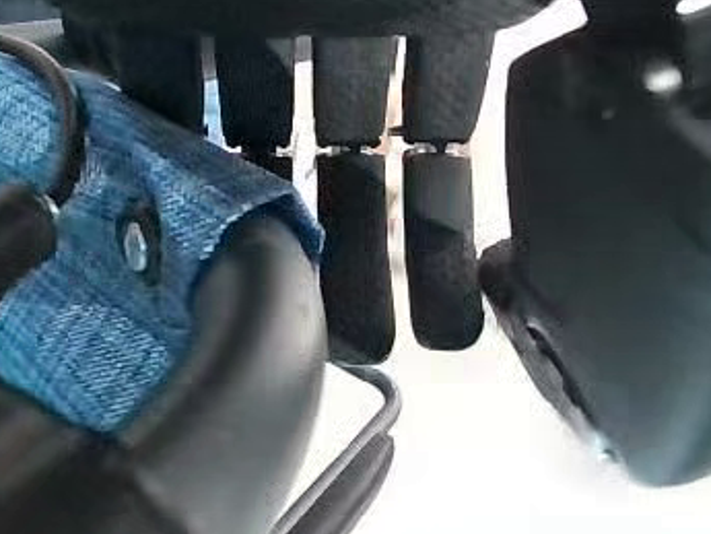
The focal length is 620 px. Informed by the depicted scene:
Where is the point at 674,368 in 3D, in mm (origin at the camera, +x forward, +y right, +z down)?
(69, 33, 10)

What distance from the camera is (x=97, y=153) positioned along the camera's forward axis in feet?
0.329

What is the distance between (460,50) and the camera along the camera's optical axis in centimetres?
10.9

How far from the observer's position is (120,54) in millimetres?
103

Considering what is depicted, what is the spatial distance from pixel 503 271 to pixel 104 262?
6.8 cm

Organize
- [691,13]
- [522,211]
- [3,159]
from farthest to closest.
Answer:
[3,159], [522,211], [691,13]

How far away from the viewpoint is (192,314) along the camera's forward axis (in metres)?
0.073

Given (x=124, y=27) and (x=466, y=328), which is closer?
(x=124, y=27)

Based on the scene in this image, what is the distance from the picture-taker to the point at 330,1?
7.3cm

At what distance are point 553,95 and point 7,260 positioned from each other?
63mm

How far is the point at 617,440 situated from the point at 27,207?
0.079 m

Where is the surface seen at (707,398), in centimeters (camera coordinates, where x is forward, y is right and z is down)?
(6.9, 3.6, 1.3)

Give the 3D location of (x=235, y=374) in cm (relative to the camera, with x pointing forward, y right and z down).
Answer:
(6.2, -1.2, 1.1)

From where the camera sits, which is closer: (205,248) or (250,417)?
(250,417)

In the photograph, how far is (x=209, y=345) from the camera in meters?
0.064

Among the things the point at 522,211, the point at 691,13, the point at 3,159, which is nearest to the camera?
the point at 691,13

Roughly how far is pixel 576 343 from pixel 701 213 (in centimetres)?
2.7

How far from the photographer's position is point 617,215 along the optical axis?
6.6 centimetres

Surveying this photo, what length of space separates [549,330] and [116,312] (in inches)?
2.71

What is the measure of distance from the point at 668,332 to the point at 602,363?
0.012 meters

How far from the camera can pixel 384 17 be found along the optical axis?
0.255ft

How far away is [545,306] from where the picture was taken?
82 mm

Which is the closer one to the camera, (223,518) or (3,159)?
(223,518)
